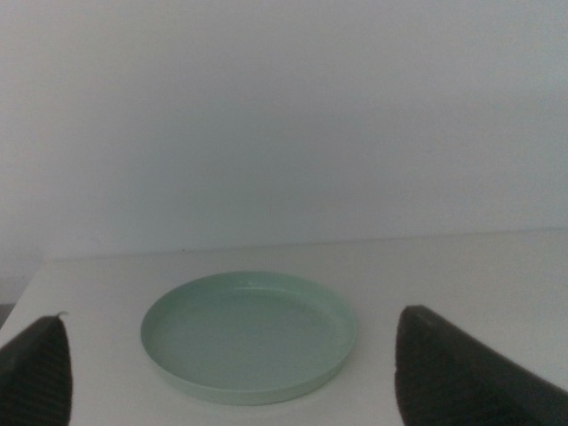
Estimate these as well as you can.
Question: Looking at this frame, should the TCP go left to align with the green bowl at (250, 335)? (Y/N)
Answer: N

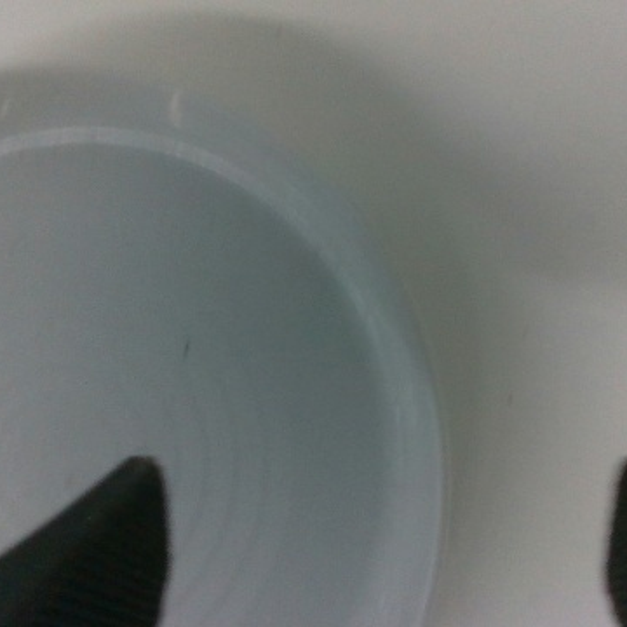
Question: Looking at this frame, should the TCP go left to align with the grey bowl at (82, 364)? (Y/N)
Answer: Y

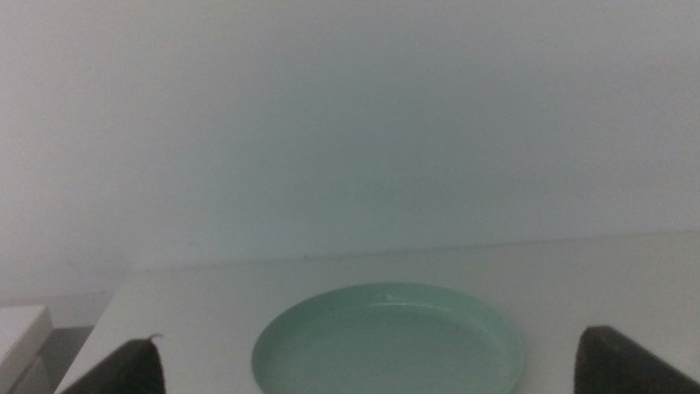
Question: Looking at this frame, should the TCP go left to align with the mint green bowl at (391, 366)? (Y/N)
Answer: N

